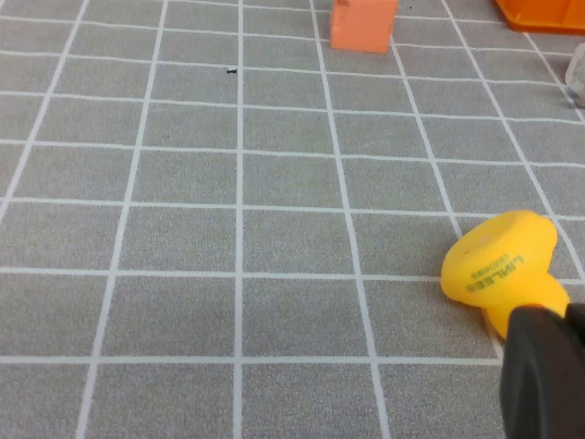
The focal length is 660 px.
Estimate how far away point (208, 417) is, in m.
0.22
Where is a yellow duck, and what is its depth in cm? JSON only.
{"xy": [501, 268], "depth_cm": 23.8}
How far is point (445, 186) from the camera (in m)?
0.32
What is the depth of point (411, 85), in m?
0.39
